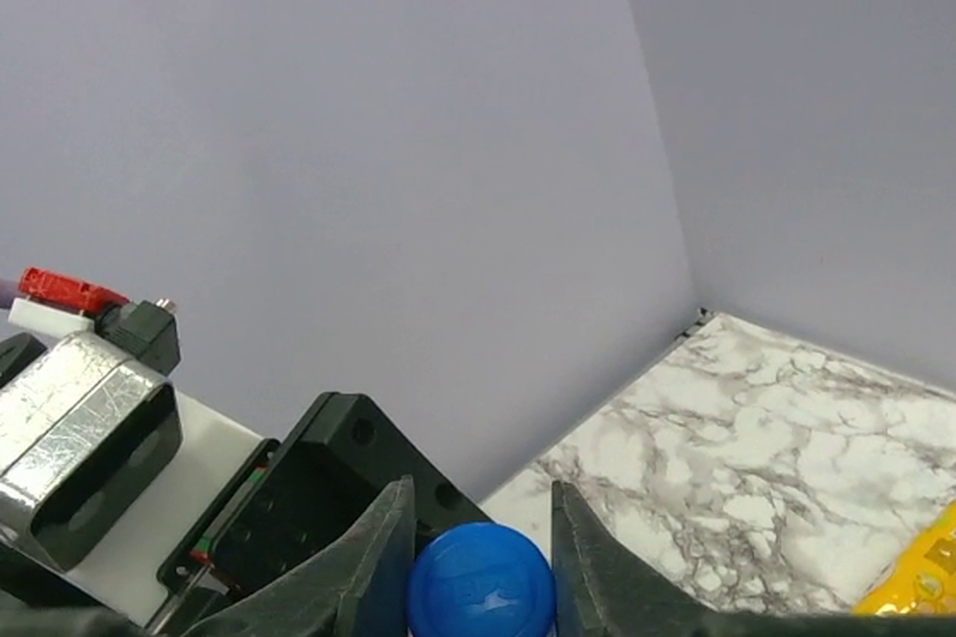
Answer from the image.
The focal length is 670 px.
Prompt: How far do the arm's fingertips sit from the blue cap?
Response: about 27 millimetres

